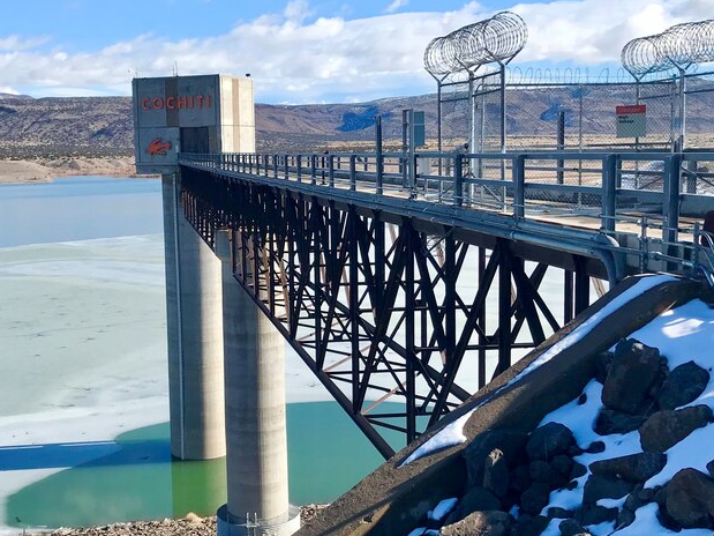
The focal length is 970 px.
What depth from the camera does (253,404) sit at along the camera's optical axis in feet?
84.5

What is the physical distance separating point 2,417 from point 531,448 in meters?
24.7

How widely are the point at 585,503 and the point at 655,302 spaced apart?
194cm

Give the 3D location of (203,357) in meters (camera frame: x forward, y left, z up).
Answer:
(30.33, 4.86, -2.83)

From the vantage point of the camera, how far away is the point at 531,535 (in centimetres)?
563

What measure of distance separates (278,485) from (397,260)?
1366 centimetres

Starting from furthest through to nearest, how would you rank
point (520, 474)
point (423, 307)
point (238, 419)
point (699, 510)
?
point (238, 419)
point (423, 307)
point (520, 474)
point (699, 510)

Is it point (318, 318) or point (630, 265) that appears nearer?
point (630, 265)

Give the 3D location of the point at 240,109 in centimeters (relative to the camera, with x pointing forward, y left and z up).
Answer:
(3362, 407, 552)

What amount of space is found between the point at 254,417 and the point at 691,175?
19.2 meters

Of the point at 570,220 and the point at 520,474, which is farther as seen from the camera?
the point at 570,220

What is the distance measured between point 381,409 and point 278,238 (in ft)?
40.2

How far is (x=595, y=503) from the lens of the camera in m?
5.72

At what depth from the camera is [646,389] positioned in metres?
6.40

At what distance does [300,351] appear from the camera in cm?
1653

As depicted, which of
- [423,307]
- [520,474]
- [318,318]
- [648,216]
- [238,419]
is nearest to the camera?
[520,474]

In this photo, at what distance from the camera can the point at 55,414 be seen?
1120 inches

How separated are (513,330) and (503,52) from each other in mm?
9166

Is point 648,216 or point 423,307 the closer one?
point 648,216

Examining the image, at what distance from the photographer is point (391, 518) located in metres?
6.24

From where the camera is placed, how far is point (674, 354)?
650 cm

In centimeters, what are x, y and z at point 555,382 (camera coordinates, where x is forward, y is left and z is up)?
(664, -132, -77)

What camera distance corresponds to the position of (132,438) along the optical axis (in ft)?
94.6
